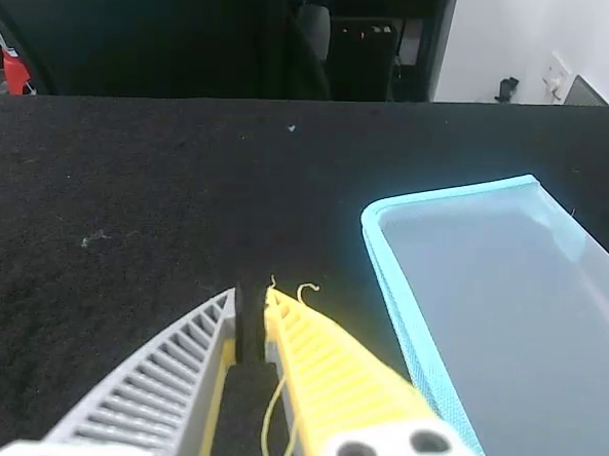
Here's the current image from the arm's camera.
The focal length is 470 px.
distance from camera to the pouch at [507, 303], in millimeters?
Somewhere near 269 mm.
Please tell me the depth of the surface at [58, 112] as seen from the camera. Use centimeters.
I'd estimate 42.2 cm.
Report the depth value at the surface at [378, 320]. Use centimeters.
Around 25.8 cm.
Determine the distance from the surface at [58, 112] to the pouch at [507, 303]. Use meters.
The distance is about 0.402 m.
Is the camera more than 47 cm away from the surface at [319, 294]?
no
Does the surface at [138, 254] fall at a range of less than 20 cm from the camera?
no
